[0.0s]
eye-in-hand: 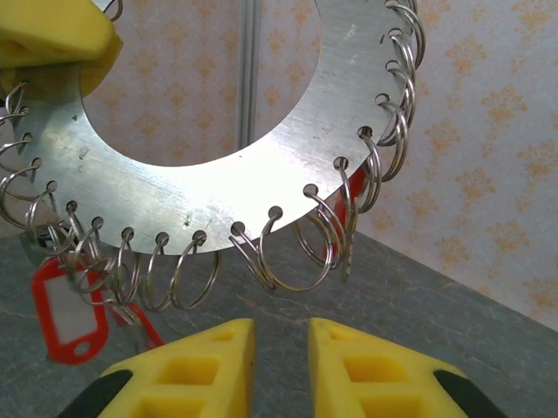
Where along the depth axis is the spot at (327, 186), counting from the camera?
94 mm
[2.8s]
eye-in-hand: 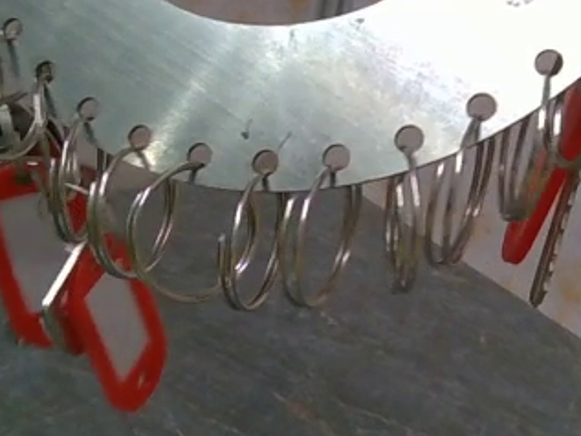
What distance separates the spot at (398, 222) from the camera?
109 mm
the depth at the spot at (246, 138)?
114 mm
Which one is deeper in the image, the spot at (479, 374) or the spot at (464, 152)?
The spot at (479, 374)
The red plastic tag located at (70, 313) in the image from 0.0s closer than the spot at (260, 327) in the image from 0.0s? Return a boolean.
True
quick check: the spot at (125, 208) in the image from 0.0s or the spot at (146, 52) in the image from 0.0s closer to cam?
The spot at (125, 208) in the image from 0.0s
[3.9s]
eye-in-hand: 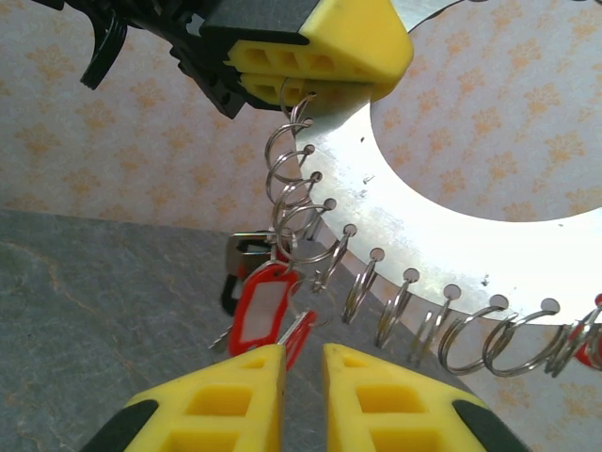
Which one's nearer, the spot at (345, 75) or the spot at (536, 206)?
The spot at (345, 75)
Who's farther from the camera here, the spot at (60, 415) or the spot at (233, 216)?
The spot at (233, 216)
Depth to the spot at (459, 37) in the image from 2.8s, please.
105 mm
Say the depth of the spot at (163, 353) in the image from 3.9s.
429 mm
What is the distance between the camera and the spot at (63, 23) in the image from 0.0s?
115 mm
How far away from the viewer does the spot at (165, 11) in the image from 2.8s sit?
123 mm
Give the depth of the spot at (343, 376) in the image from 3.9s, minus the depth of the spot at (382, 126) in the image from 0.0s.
-24 mm
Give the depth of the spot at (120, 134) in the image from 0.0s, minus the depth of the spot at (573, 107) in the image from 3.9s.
143 mm
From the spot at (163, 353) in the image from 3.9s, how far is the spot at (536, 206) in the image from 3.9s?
599 mm
